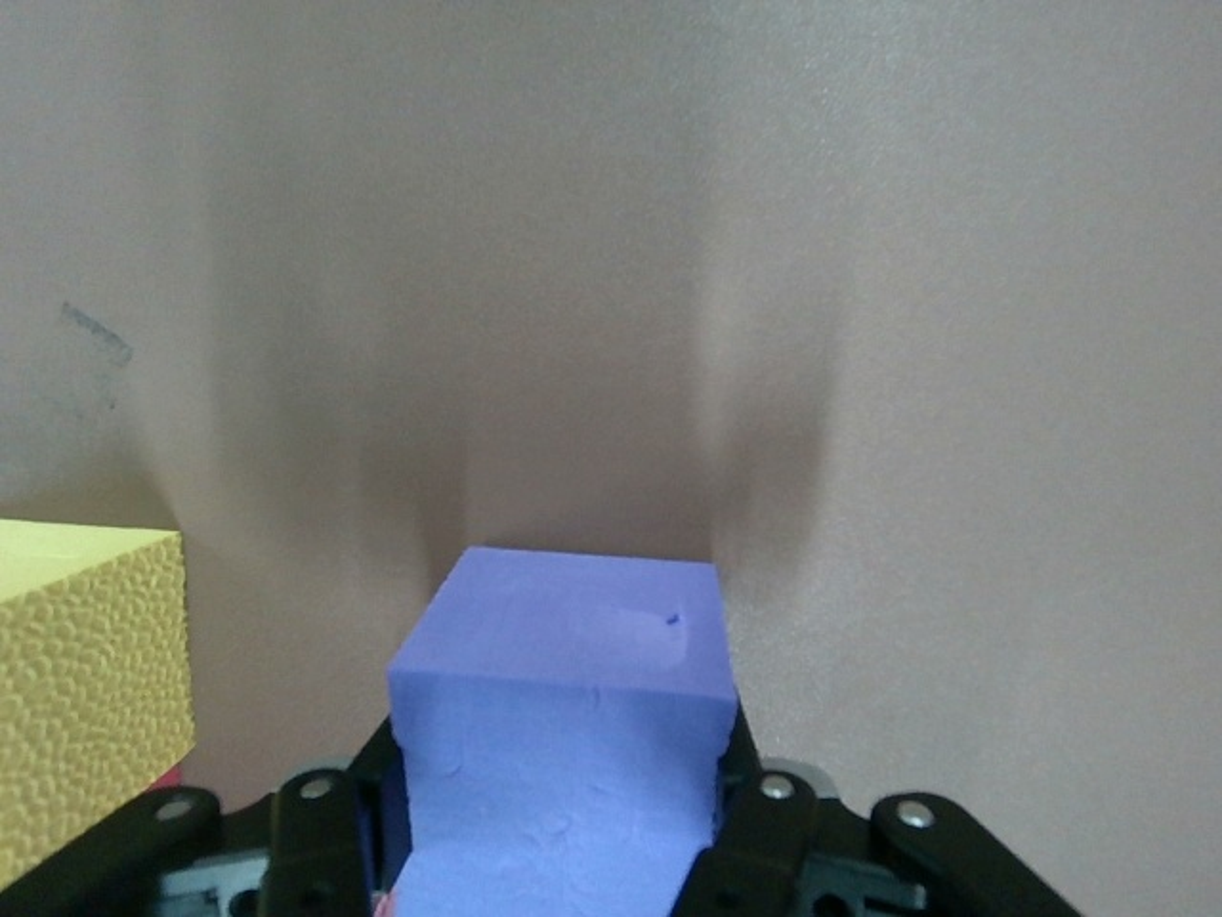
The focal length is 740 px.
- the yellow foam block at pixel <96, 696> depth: 16 centimetres
